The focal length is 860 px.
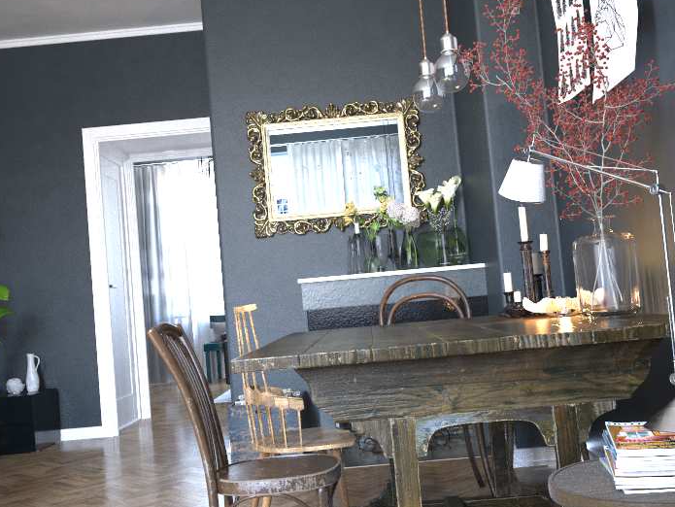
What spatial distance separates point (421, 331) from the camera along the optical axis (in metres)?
2.55

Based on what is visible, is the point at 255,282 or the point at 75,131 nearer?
the point at 255,282

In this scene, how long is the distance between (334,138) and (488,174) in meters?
1.33

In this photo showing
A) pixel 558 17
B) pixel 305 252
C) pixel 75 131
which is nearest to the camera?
pixel 558 17

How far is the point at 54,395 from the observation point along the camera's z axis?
20.5ft

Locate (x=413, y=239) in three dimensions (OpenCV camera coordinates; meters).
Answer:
(0.43, -0.08, 4.89)

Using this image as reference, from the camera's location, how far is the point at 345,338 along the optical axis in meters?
2.54

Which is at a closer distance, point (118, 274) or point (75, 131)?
point (75, 131)

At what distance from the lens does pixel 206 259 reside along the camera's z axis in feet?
35.8

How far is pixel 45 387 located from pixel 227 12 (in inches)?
120

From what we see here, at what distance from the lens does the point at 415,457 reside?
2064 millimetres

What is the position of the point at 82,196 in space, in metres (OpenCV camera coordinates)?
(-1.90, -0.42, 6.43)

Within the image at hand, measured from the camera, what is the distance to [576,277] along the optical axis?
247cm

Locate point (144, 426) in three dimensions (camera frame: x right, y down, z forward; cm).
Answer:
(-149, 134, 669)

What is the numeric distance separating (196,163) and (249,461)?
882cm

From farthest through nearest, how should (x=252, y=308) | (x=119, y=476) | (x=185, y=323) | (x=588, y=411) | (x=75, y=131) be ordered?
1. (x=185, y=323)
2. (x=75, y=131)
3. (x=119, y=476)
4. (x=252, y=308)
5. (x=588, y=411)

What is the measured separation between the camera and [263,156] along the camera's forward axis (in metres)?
5.21

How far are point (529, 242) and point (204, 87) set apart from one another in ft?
12.6

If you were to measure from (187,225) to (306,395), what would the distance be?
6.19 m

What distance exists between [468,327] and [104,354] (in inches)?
171

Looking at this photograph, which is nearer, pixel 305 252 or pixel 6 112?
pixel 305 252

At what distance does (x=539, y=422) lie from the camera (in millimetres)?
2058

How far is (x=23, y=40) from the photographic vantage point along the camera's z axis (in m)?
6.48
